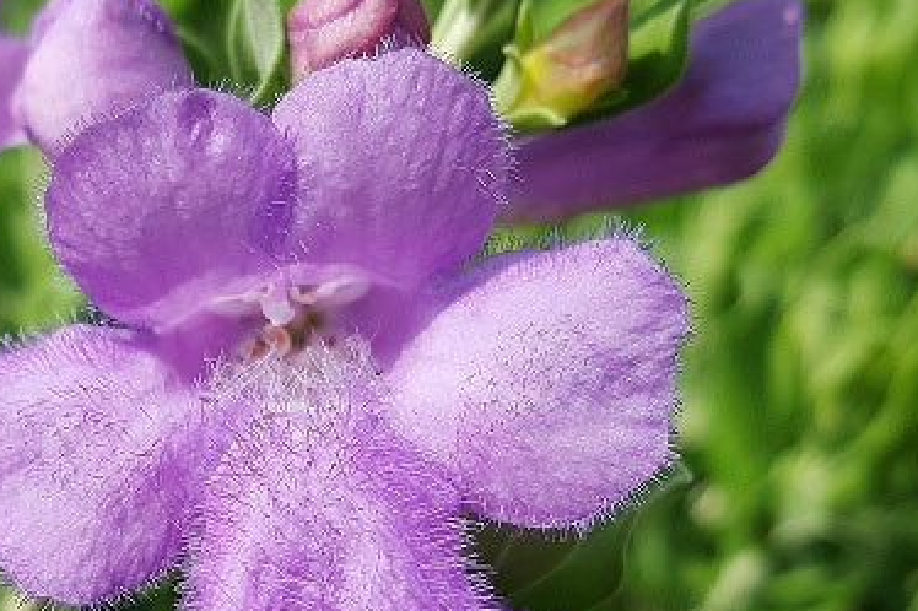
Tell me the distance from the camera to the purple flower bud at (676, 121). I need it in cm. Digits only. 9.6
